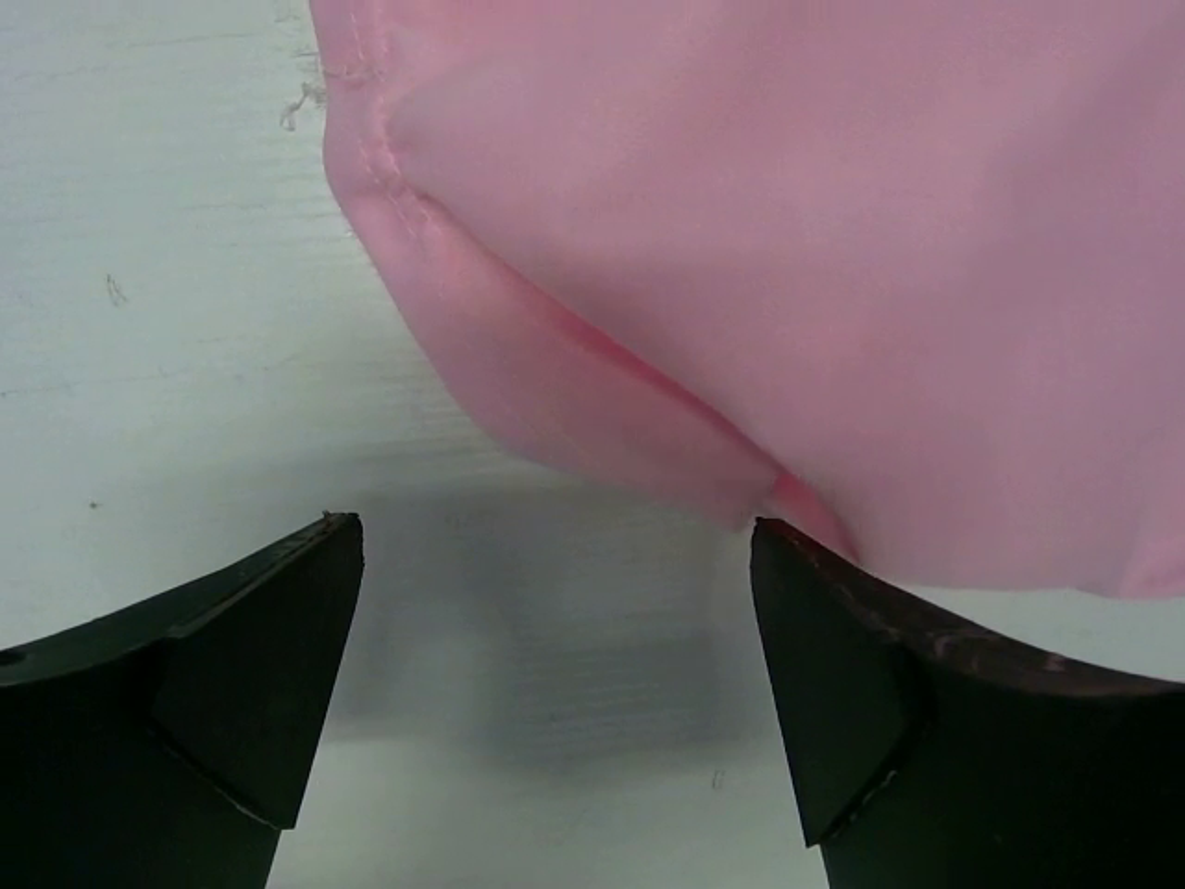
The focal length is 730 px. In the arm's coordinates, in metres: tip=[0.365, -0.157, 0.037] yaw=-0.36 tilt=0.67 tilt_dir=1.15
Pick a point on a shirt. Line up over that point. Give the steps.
Shirt: at (797, 243)
Where the gripper would land: (551, 501)
Offset right in the image ≈ 0.049 m
Offset up in the image ≈ 0.057 m
Image right, in the arm's axes = (cos(yaw), sin(yaw)) = (cos(-0.36), sin(-0.36)) = (0.936, -0.352)
Image up, in the arm's axes = (-sin(yaw), cos(yaw)) = (0.352, 0.936)
Move = offset right * image right + offset up * image up = 0.049 * (0.936, -0.352) + 0.057 * (0.352, 0.936) = (0.066, 0.036) m
Goal = tip + move = (0.365, -0.157) + (0.066, 0.036) = (0.431, -0.121) m
Distance to move = sqrt(0.066^2 + 0.036^2) = 0.075 m
Lined up before moving (within 0.02 m)? 0.075 >= 0.02, so no
